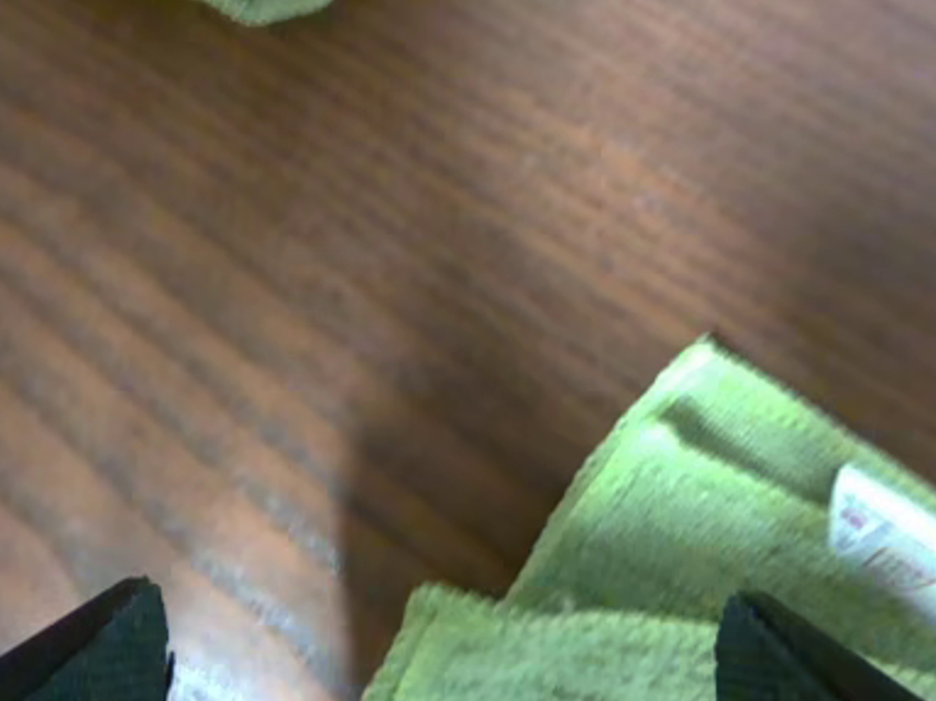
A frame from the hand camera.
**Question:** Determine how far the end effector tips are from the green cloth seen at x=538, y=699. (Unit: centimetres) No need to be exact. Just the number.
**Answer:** 3

